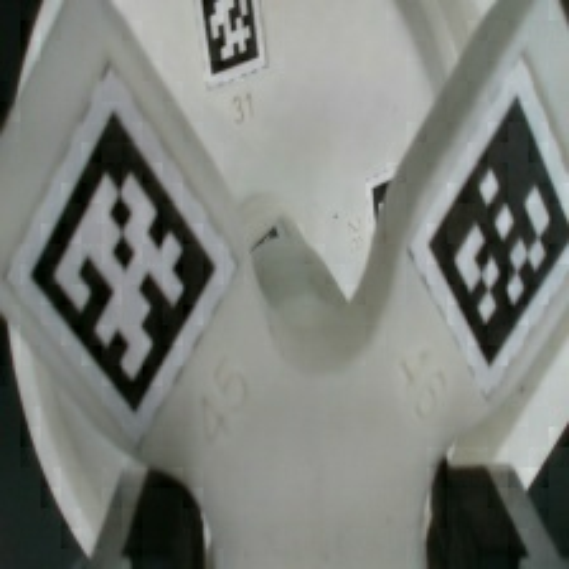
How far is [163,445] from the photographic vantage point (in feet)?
0.222

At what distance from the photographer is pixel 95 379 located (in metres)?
0.062

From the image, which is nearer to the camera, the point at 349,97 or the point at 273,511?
the point at 273,511

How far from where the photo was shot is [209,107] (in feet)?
0.503

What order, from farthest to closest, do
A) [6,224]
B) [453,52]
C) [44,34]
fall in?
[453,52]
[44,34]
[6,224]

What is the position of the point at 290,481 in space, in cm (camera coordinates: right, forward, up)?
(0.0, 7.3, -2.1)

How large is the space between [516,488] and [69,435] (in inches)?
6.17

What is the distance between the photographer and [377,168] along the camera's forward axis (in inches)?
7.13

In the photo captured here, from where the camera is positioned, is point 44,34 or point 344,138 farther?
point 344,138

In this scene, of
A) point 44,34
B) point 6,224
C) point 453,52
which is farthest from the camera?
point 453,52

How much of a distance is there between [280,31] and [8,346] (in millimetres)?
135

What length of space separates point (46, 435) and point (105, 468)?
0.080ft

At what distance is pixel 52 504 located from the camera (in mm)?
181

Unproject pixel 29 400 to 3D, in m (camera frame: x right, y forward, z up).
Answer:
(-0.105, 0.164, -0.027)

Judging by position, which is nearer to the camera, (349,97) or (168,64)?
(168,64)

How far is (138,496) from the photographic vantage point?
0.072m

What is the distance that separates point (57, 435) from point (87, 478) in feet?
0.051

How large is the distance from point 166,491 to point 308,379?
28 millimetres

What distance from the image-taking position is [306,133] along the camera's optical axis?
6.63 inches

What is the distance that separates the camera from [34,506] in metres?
0.180

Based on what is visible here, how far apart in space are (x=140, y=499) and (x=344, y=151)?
0.130 m

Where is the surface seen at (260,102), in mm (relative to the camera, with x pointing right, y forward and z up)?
(-11, 158, 39)

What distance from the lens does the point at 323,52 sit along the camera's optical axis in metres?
0.168
